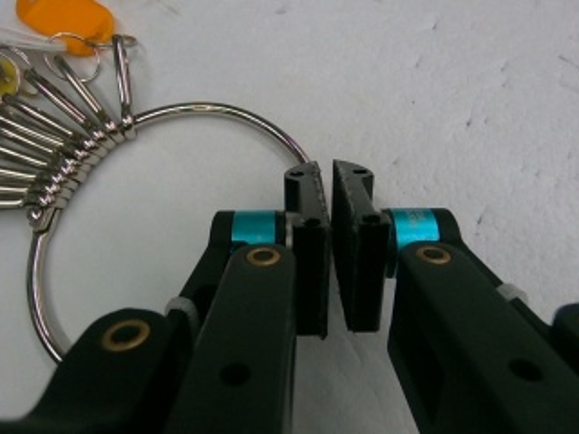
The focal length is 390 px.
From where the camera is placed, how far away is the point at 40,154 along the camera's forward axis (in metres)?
0.120

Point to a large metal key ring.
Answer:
(208,111)

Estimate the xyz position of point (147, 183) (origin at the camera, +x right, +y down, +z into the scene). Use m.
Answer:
(-0.043, -0.010, 0.121)

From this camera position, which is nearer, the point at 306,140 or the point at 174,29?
the point at 306,140

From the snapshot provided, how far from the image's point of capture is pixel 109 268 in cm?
11.0

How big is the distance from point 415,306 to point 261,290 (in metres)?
0.026

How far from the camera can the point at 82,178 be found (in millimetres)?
121

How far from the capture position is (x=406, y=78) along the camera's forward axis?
13.1 centimetres

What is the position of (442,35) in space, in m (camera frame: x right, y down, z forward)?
(0.054, -0.064, 0.138)

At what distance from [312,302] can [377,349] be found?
0.029 metres

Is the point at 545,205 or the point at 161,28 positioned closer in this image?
the point at 545,205

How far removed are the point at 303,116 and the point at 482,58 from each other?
0.065m

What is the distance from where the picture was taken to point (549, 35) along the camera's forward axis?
135 millimetres

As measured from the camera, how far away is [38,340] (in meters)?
0.104

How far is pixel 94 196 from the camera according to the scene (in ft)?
0.393

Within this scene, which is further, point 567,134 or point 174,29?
point 174,29

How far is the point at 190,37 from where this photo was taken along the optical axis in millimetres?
145

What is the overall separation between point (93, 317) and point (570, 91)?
159 mm
